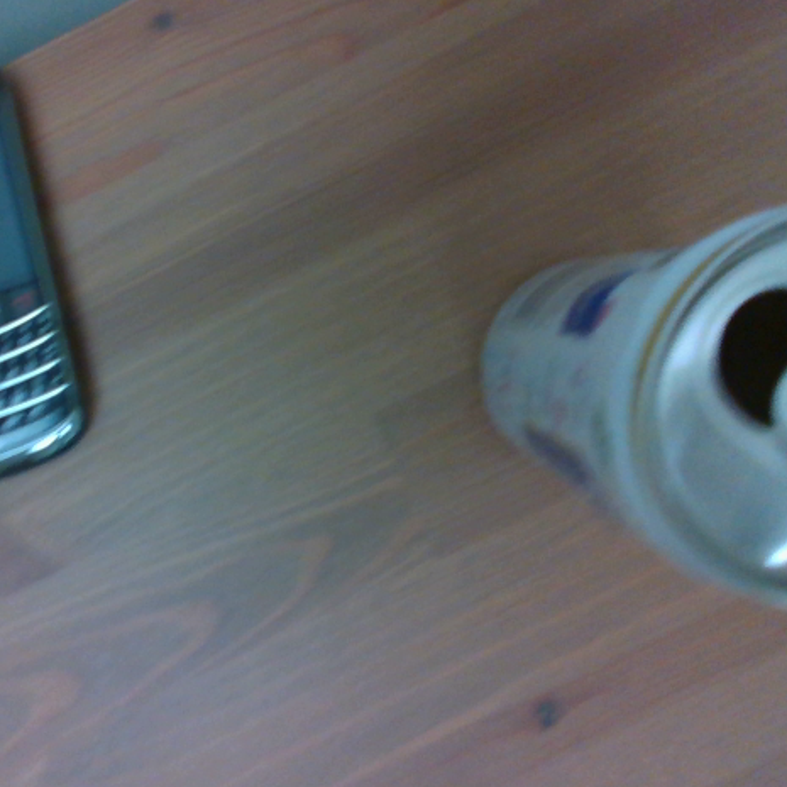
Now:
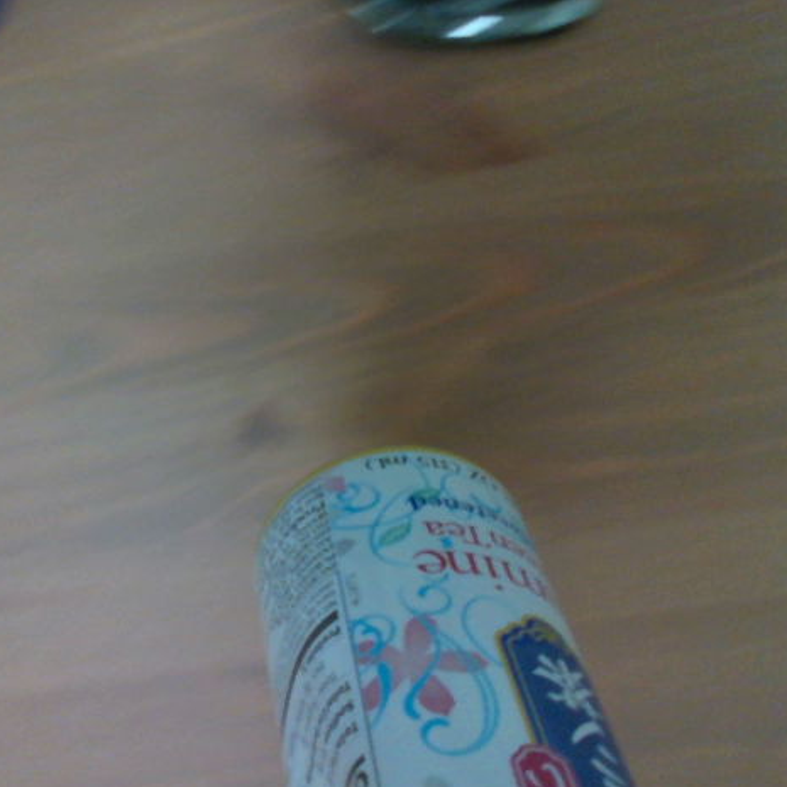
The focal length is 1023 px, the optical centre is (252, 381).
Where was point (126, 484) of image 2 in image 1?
out of view
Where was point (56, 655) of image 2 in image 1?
out of view
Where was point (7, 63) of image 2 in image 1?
out of view
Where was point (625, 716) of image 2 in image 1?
out of view
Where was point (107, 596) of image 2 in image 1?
out of view
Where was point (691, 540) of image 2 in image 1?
out of view
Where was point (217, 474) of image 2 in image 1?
out of view
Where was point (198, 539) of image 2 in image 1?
out of view
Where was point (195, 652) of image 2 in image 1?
out of view
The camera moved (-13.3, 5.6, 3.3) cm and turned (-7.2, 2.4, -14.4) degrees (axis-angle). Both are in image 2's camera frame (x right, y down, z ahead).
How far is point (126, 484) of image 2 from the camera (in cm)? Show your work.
In image 1: out of view, so can't triangulate
Depth: about 34.5 cm
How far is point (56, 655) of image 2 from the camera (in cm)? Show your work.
In image 1: out of view, so can't triangulate
Depth: about 35.5 cm
